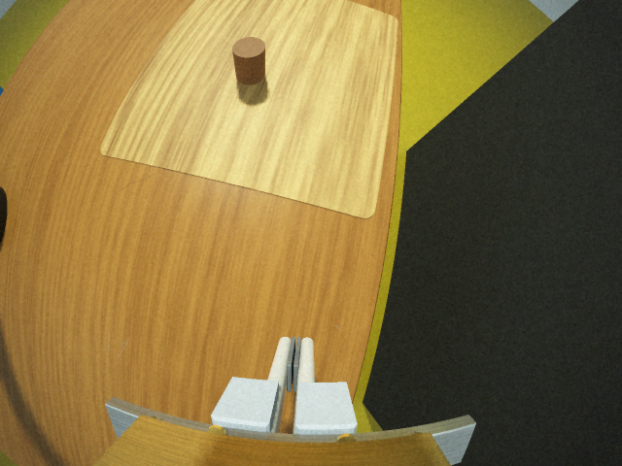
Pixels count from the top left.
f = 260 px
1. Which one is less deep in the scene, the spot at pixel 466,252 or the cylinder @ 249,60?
The cylinder @ 249,60
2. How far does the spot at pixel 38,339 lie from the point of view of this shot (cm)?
About 16.0 centimetres
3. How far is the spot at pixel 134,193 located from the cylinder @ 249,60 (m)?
About 0.157 metres
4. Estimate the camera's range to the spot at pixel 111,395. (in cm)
About 16.9 centimetres
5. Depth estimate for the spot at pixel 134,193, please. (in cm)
About 20.0 centimetres
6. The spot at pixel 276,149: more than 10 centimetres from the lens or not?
Yes
